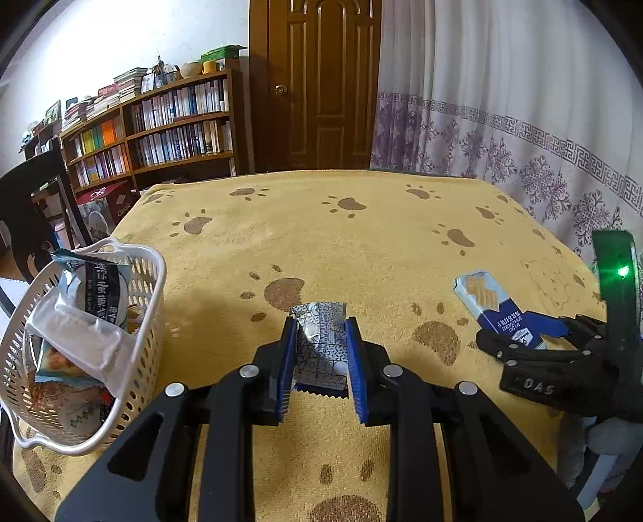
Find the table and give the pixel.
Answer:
(362, 241)

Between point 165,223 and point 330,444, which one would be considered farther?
point 165,223

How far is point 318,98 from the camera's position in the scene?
4.357 ft

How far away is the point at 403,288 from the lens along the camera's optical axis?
0.760 feet

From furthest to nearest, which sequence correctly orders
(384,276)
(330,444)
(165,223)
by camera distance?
(165,223) > (384,276) > (330,444)

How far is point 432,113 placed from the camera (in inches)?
32.88

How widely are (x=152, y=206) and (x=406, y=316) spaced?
0.391 meters

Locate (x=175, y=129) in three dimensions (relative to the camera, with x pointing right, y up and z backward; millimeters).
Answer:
(-921, 859, -1216)

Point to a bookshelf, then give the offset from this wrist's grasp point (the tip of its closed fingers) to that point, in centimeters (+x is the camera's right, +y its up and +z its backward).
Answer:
(161, 129), offset (-100.1, 88.6, -103.0)

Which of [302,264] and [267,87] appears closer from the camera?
[302,264]

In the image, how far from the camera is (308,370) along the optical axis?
103 millimetres

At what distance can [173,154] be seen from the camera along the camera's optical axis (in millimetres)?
1318

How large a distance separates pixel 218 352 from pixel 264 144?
161.0 cm

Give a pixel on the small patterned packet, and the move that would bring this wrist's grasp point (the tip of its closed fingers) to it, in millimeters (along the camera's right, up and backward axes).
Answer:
(320, 341), offset (1, -1, 21)

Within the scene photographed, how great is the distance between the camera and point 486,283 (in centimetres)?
21.4

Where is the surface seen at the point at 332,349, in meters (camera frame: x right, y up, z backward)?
(0.006, -0.039, -0.108)

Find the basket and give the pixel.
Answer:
(153, 289)

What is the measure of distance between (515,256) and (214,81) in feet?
5.234

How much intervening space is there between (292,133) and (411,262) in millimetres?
1505

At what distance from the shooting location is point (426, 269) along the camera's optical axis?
25.4cm

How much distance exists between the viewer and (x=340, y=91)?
51.12 inches
